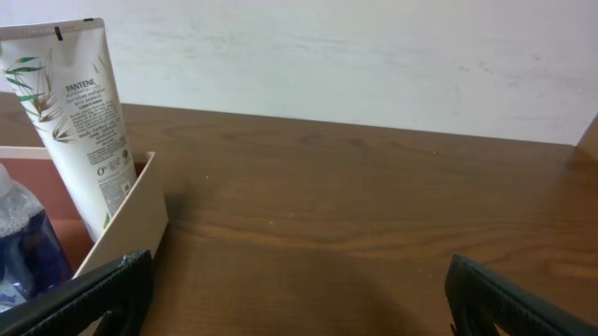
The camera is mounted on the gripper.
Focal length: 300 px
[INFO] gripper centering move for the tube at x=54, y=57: left 16.0 centimeters; up 5.5 centimeters
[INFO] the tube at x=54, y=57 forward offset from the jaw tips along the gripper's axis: 13.7 centimeters
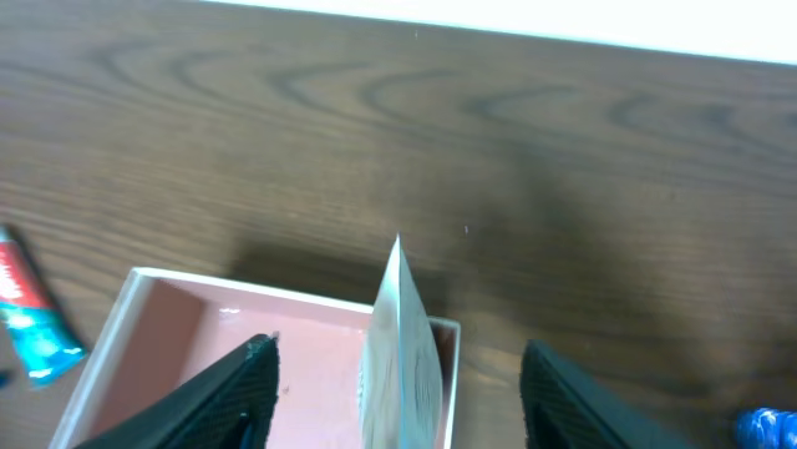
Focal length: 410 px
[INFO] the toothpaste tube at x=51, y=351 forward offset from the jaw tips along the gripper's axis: 15.3 centimeters
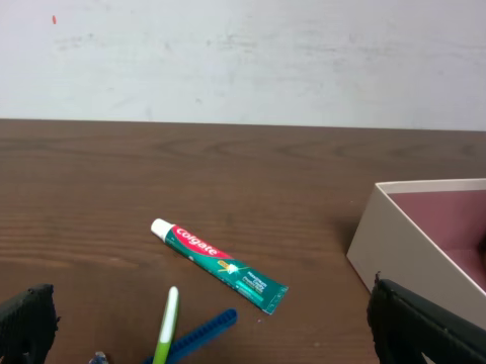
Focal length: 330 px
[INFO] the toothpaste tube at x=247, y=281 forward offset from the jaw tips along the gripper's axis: 15.1 centimeters
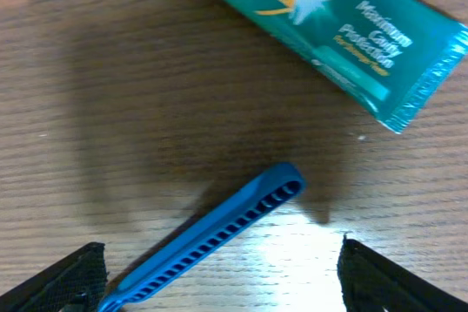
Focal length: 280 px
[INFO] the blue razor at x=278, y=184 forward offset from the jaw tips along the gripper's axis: 0.8 centimeters
